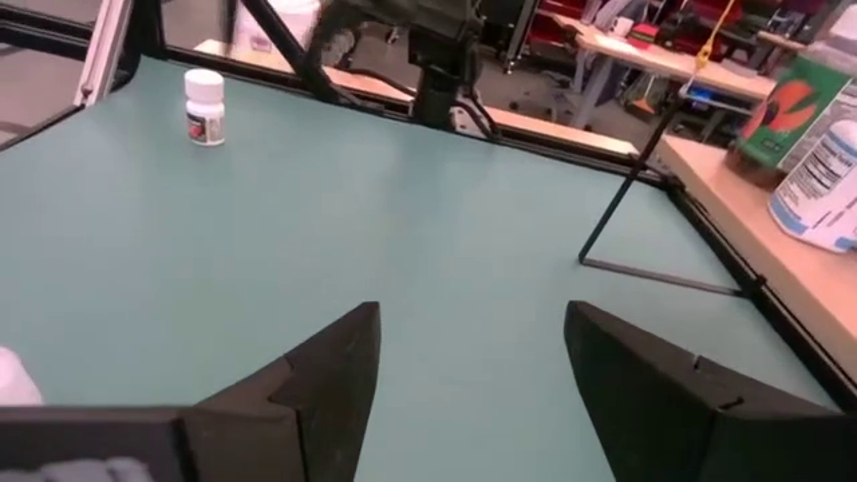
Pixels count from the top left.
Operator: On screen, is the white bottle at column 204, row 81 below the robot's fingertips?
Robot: No
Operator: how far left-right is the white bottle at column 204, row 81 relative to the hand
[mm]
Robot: Left: 227 mm
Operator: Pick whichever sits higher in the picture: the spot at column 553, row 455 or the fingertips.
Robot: The fingertips
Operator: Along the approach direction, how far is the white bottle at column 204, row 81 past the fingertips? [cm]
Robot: 34.0 cm
